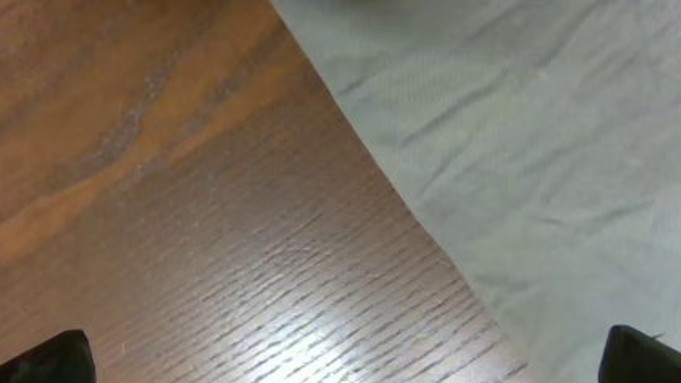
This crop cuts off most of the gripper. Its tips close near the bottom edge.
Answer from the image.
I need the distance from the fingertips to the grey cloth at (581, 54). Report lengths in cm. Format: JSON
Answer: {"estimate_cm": 15.5}
